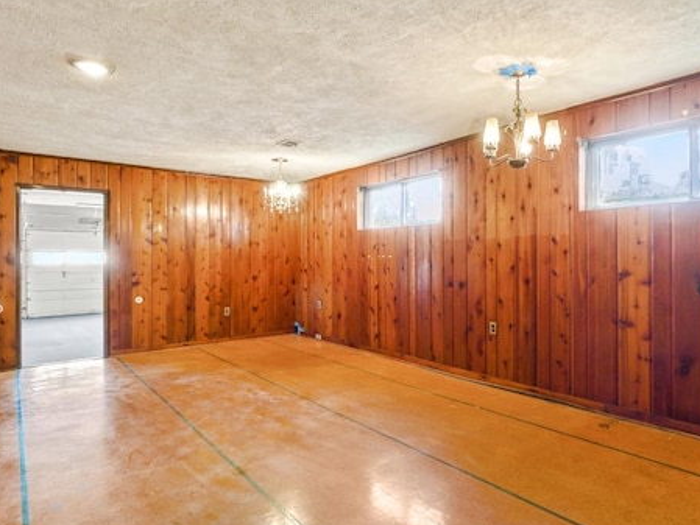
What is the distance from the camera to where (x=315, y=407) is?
381 cm

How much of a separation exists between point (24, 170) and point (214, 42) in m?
4.25

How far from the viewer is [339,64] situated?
2953 millimetres

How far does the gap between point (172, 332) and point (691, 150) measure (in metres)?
6.43

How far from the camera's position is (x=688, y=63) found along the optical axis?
107 inches

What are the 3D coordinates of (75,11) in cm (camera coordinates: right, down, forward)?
(-138, -128, 240)

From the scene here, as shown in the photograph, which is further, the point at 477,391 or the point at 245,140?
the point at 245,140

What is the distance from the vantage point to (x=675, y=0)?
80.3 inches

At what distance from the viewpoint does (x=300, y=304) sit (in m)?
7.59

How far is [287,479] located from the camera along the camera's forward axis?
2.61 m

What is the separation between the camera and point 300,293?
24.9 ft

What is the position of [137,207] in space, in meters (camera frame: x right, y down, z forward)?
(-2.83, -0.75, 6.37)

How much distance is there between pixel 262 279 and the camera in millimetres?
7448

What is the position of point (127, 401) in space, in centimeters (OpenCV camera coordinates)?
(-194, 122, 420)

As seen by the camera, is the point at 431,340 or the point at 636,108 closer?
the point at 636,108

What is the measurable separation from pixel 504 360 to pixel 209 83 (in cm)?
351

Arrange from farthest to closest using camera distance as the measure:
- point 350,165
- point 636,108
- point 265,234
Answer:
point 265,234 > point 350,165 > point 636,108

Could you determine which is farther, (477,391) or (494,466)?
(477,391)

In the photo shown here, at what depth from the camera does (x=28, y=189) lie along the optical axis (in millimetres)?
5736

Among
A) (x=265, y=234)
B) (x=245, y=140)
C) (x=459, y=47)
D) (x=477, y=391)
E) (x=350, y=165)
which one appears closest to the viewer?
(x=459, y=47)

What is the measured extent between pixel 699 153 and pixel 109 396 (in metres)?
5.28

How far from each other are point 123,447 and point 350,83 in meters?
2.95

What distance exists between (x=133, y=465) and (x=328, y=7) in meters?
2.86
